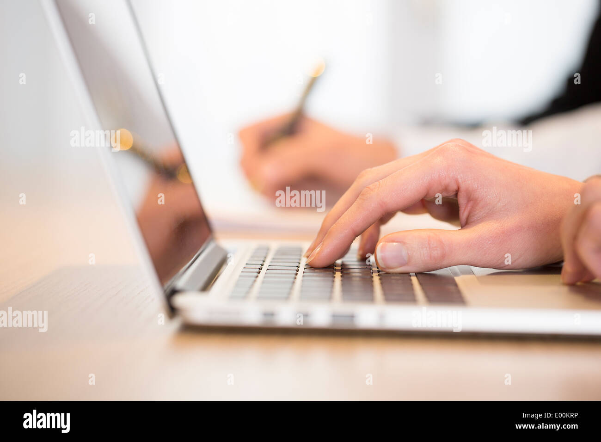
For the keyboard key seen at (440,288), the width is 1.6 cm.
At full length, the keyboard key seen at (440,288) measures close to 2.5 cm.
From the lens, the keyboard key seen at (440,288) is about 26.6 cm away.
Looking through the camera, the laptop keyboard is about 27.9 cm away.
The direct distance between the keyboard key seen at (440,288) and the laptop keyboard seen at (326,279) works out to 5.3 cm.
